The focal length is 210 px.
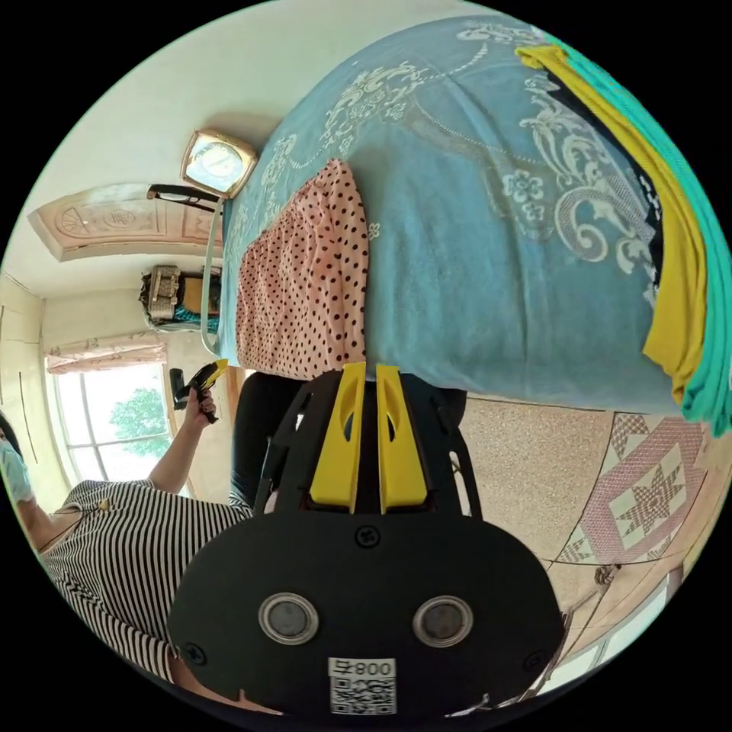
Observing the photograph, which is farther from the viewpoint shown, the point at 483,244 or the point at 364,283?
the point at 364,283

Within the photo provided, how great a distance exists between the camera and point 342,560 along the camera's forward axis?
39 mm

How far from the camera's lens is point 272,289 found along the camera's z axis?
1.259 feet

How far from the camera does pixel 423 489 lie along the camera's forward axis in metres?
0.061

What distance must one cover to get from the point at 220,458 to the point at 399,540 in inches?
137.64

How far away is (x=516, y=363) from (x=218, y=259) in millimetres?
2390

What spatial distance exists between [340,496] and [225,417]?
333.1 centimetres

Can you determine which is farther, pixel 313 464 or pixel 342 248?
pixel 342 248

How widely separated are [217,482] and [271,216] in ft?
11.339

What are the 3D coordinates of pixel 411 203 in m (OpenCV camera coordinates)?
(0.044, -0.176, 0.181)

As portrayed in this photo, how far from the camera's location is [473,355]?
0.518 feet

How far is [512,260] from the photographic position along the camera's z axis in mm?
128

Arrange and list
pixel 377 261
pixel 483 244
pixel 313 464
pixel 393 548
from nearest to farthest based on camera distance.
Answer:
pixel 393 548 < pixel 313 464 < pixel 483 244 < pixel 377 261

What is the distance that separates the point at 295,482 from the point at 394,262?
21.0 cm

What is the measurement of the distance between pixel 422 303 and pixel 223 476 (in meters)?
3.583

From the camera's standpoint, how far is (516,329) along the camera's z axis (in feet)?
0.431

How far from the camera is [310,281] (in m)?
0.261

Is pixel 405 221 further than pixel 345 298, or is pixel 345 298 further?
pixel 345 298

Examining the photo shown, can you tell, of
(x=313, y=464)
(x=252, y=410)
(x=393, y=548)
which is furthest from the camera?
(x=252, y=410)

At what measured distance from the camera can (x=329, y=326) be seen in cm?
24.6

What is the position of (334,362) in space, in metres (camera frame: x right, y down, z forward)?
(-0.041, -0.011, 0.243)

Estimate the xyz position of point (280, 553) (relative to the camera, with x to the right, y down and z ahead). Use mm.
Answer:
(-22, 45, 39)

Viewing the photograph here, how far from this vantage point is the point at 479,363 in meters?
0.156
